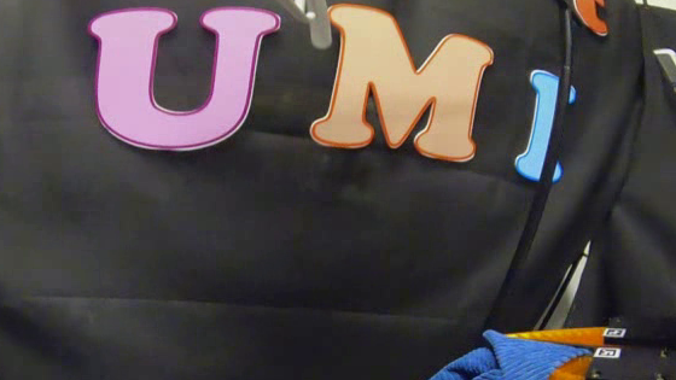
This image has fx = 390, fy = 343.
| viewer distance to the spot at (362, 62) | 21.2 inches |
| viewer distance to the spot at (95, 146) | 17.9 inches |
| viewer distance to the spot at (306, 228) | 21.5 inches |
| viewer distance to the spot at (426, 305) | 26.8 inches |
| viewer distance to the spot at (13, 215) | 16.6 inches |
| viewer distance to the spot at (249, 165) | 20.0 inches |
